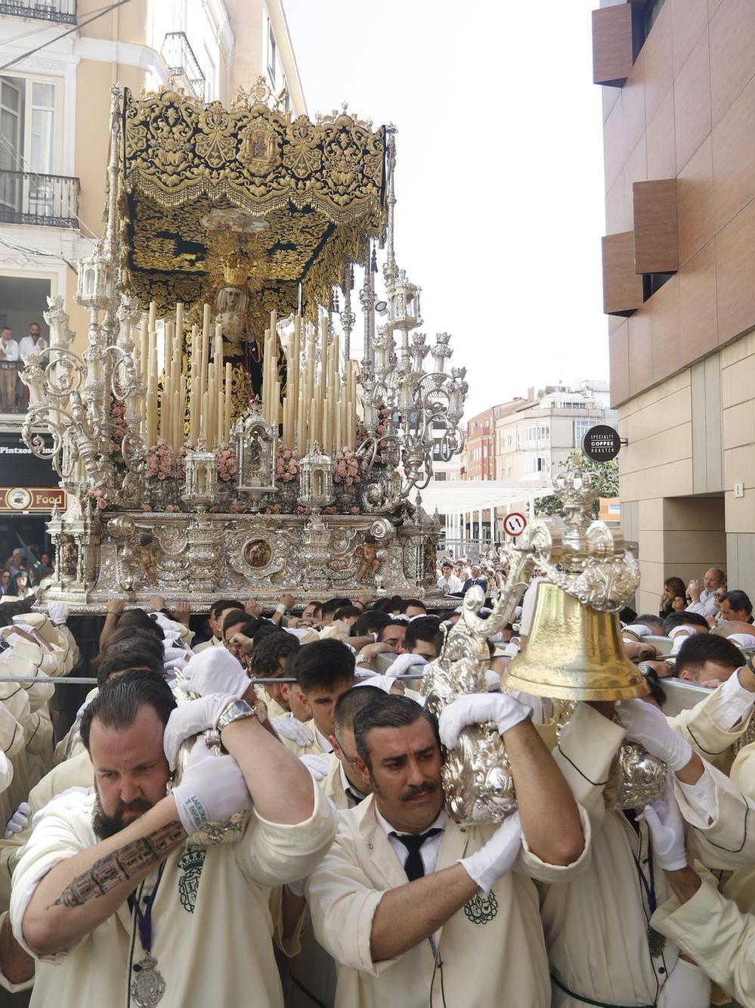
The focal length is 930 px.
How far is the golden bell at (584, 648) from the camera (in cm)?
202.7
